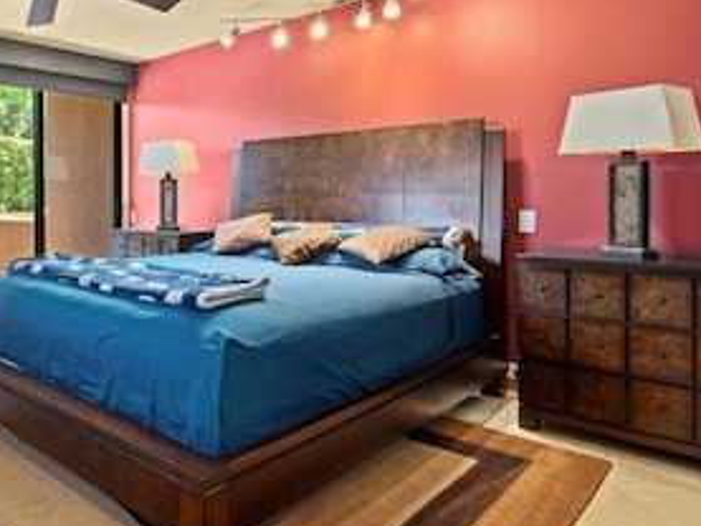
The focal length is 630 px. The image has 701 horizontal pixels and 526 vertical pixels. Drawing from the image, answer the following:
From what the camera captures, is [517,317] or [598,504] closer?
[598,504]

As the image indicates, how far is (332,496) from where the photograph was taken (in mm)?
2598

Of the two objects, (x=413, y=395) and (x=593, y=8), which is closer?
(x=413, y=395)

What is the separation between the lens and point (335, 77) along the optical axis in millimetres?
4658

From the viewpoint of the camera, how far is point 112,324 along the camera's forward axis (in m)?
2.26

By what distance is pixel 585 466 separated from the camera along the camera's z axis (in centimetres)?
313

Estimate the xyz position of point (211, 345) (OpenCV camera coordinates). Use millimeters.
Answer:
(-459, 262, 2009)

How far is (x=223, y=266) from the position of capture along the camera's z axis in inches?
141

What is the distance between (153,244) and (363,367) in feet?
9.45

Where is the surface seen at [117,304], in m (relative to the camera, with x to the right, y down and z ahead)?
(-0.91, 0.17, 2.35)

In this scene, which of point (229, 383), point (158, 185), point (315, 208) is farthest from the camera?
point (158, 185)

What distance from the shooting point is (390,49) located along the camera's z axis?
440 centimetres

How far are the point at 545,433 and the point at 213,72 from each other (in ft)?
12.2

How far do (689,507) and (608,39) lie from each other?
2.25 metres

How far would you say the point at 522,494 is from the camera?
9.28 ft

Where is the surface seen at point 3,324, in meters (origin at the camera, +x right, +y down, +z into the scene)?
(-1.63, 0.30, 2.71)

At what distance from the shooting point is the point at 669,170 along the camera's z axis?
3.63m

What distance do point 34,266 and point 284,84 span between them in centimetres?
273

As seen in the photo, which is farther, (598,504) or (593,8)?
(593,8)

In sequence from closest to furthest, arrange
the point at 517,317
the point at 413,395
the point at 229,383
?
1. the point at 229,383
2. the point at 413,395
3. the point at 517,317

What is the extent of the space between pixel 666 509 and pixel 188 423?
1.86m

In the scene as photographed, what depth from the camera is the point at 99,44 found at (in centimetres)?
515

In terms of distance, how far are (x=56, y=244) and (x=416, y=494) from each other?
4.45 meters
